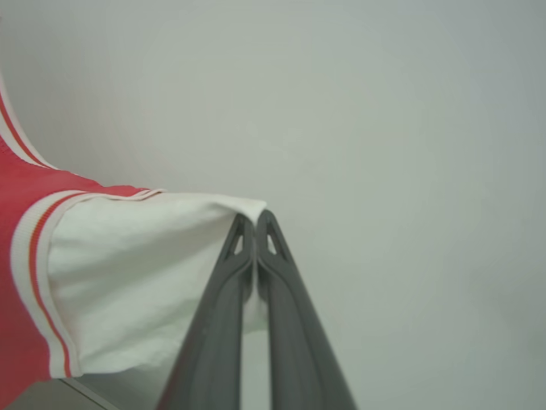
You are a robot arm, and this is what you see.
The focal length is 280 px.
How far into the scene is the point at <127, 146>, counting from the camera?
35.3 centimeters.
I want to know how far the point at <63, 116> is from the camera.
34.2 centimeters.
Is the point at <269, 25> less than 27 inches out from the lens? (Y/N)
Y.
